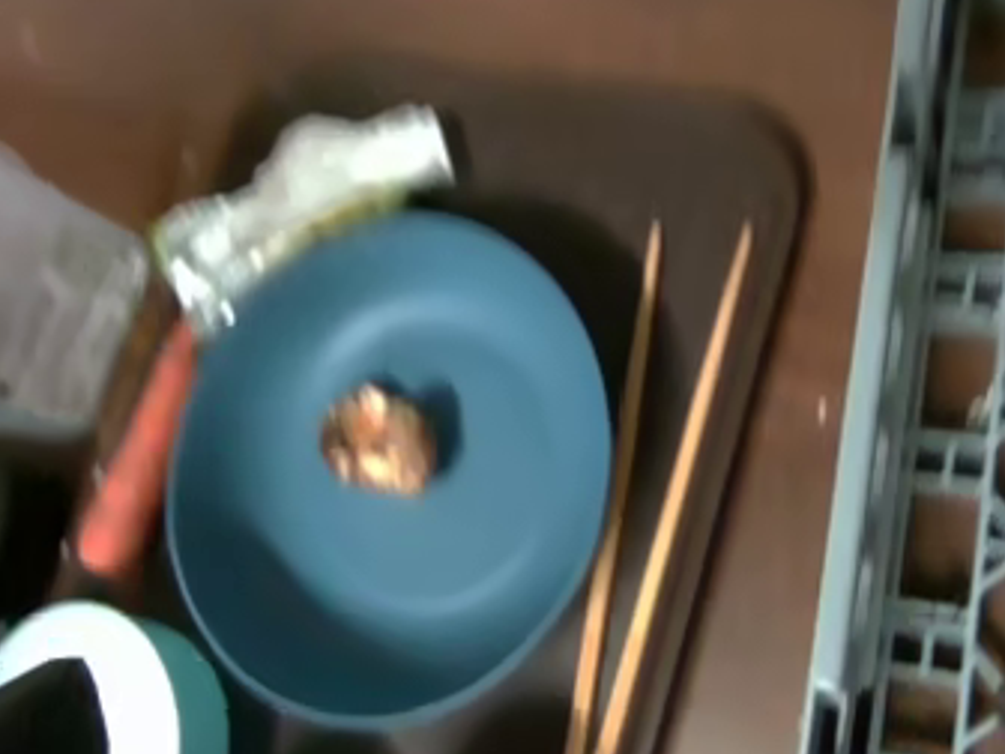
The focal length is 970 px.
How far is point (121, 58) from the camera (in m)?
0.559
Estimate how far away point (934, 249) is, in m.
0.359
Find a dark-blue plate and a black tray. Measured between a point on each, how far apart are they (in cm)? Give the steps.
Dark-blue plate: pixel (372, 599), depth ~ 42.3 cm
Black tray: pixel (593, 160), depth ~ 43.8 cm
Gap across the image ~ 21.7 cm
Depth gap = 43.8 - 42.3 = 1.5 cm
Straight-line distance = sqrt(gap across the image**2 + depth gap**2) = sqrt(21.7**2 + 1.5**2) = 21.8 cm
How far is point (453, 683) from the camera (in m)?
0.370
